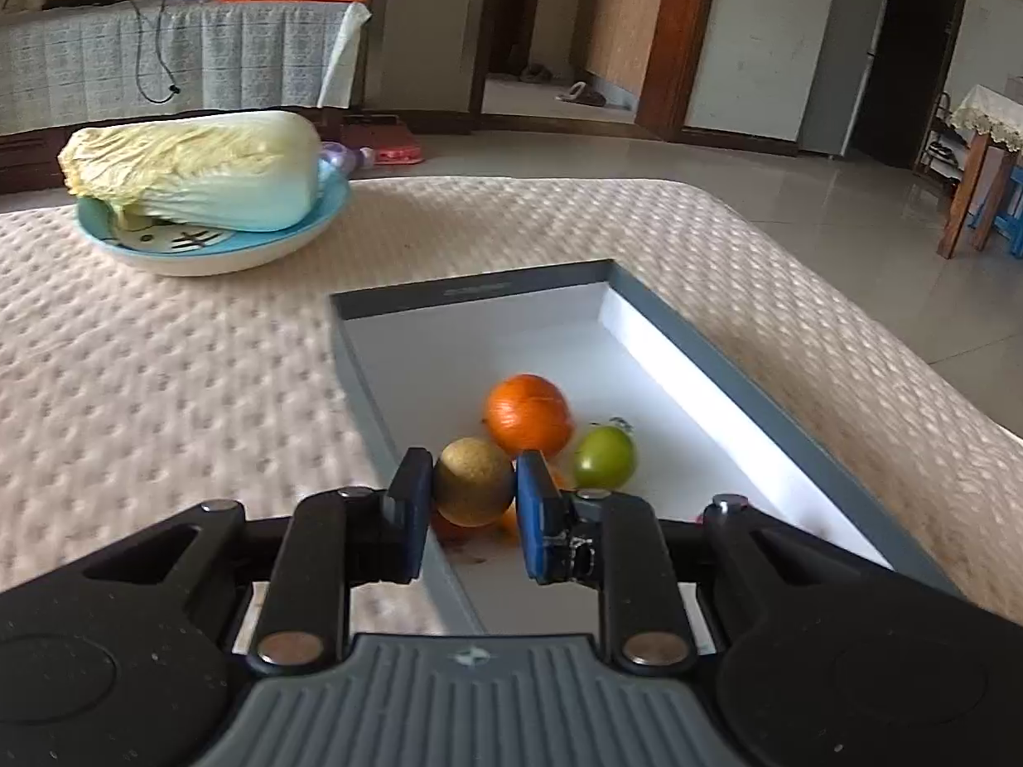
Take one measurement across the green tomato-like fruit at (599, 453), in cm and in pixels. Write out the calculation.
True size ≈ 2.6 cm
Opposite edges: (575, 453), (635, 453)
Size in the image = 635 - 575 = 60 px
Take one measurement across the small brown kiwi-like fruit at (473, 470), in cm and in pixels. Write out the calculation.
True size ≈ 2.2 cm
Opposite edges: (473, 437), (473, 527)
Size in the image = 527 - 437 = 90 px
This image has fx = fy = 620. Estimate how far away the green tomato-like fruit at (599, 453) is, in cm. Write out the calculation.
Distance = focal length × true size / size in the image = 620 × 2.6 / 60 = 26.9 cm
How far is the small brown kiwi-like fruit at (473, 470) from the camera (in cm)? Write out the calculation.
Distance = focal length × true size / size in the image = 620 × 2.2 / 90 = 15.2 cm
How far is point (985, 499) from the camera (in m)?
0.27
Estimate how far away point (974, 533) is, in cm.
24.4
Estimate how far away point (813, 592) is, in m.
0.06
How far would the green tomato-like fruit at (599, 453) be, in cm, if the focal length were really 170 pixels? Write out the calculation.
Distance = focal length × true size / size in the image = 170 × 2.6 / 60 = 7.4 cm
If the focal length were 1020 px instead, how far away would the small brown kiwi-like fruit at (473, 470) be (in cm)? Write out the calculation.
Distance = focal length × true size / size in the image = 1020 × 2.2 / 90 = 24.9 cm
